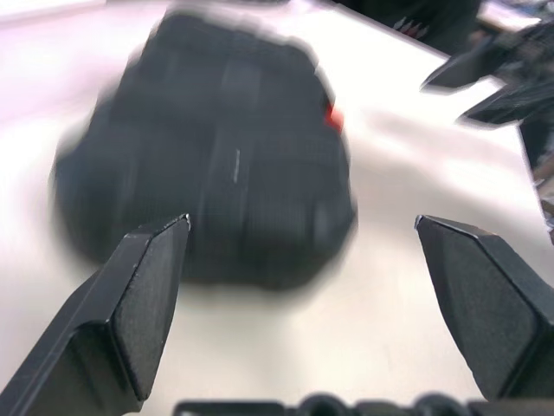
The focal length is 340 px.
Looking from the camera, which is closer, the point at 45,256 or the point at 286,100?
the point at 45,256

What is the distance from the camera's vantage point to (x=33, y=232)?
0.154 m

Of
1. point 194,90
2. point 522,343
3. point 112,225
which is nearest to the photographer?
point 522,343

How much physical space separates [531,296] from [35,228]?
0.184 m

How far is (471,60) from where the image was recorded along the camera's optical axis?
28.3cm

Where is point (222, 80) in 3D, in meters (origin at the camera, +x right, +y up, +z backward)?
(-0.033, 0.080, -0.210)

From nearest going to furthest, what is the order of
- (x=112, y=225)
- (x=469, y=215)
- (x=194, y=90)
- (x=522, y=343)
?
(x=522, y=343)
(x=112, y=225)
(x=194, y=90)
(x=469, y=215)

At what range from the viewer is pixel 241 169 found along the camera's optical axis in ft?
0.510

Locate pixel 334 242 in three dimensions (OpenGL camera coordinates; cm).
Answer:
(2.7, -1.5, -15.8)

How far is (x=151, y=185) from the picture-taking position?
0.143 m

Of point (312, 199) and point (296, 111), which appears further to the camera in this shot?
point (296, 111)

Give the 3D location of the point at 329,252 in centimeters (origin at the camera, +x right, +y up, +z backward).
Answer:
(2.4, -2.0, -15.7)

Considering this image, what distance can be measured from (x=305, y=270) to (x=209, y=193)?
56 millimetres

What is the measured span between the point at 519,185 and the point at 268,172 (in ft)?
1.053

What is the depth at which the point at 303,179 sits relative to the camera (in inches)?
6.44

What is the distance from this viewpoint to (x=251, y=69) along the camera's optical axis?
232 mm

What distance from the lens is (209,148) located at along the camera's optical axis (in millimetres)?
161

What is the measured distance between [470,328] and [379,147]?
0.250 m

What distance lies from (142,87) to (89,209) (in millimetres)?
80

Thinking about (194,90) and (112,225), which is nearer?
(112,225)

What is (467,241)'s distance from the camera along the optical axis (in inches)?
3.10

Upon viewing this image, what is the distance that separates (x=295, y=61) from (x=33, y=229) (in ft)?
0.688

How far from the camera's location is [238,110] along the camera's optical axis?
19.0 centimetres
